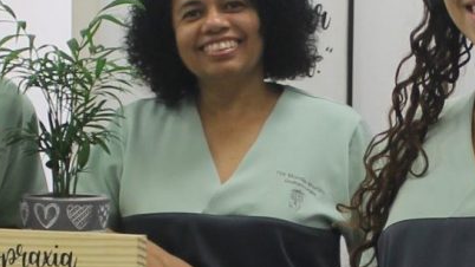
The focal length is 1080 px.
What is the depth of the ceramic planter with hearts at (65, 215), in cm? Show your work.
Endpoints: (19, 211), (110, 214)
Real span ≈ 10.9 cm
Span in the image = √((110 - 19)² + (214 - 211)²) = 91 px
Distance from the camera = focal length · real span / span in the image = 1080 · 10.9 / 91 = 129.4 cm
